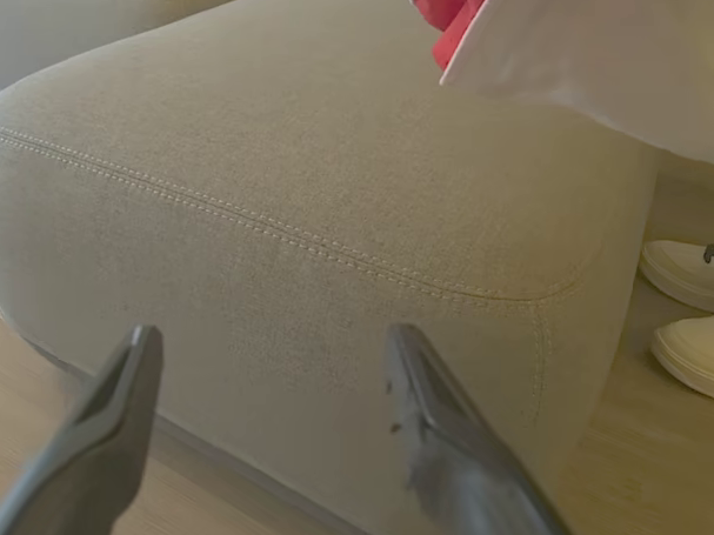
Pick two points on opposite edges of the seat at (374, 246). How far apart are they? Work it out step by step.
Actual size ≈ 51.8 cm
Edge pixels: (55, 67), (606, 377)
Apparent size = √((606 − 55)² + (377 − 67)²) = 632 px
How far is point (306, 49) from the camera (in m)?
0.53
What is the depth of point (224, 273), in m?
0.39
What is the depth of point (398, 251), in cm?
34.9
